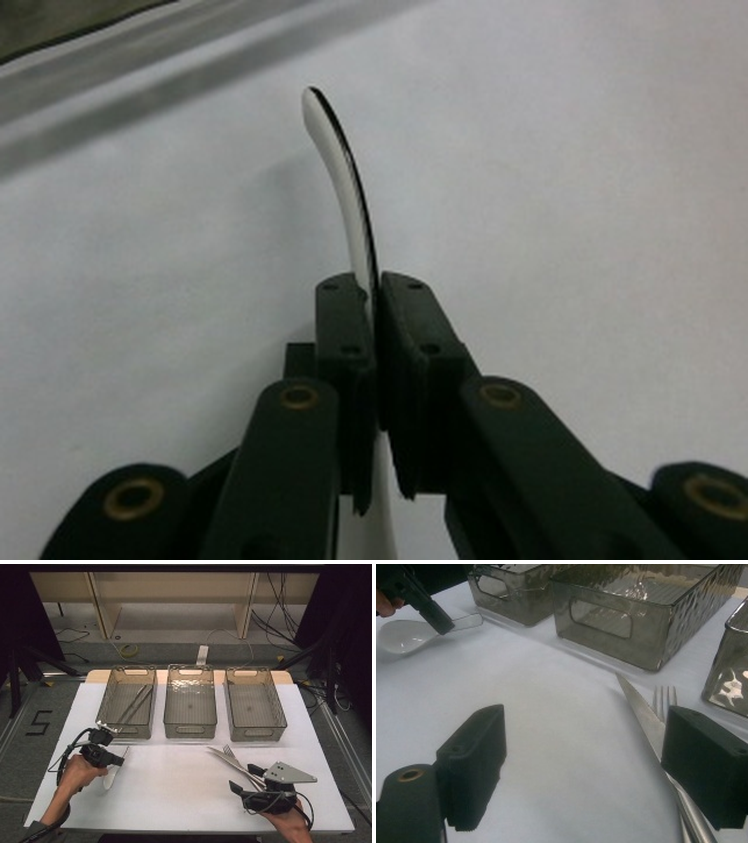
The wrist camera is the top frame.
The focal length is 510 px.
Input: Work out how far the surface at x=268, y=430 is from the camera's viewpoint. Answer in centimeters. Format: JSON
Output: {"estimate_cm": 6.2}
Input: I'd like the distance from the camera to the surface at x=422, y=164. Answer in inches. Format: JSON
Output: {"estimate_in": 5.5}
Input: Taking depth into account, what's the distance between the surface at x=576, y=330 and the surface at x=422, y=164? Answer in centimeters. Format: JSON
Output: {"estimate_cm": 6.4}
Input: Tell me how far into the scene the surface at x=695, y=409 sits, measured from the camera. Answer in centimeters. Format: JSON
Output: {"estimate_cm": 15.8}
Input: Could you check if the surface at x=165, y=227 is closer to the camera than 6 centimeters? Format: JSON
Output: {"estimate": false}
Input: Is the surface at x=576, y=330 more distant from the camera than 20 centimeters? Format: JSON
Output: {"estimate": false}
